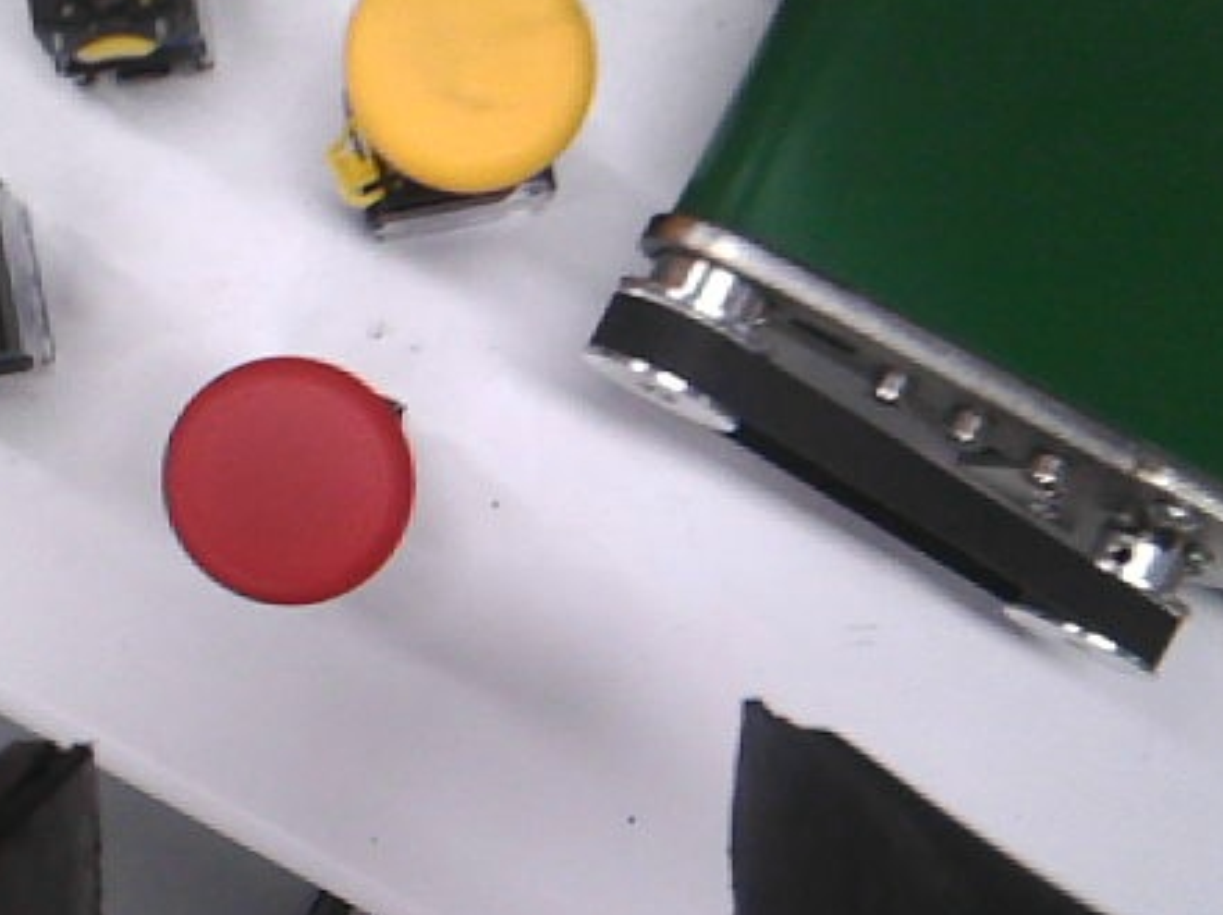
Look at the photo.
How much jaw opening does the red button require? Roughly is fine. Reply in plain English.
I'd estimate 0.04 m.
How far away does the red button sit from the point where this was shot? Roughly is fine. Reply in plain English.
About 0.21 m.
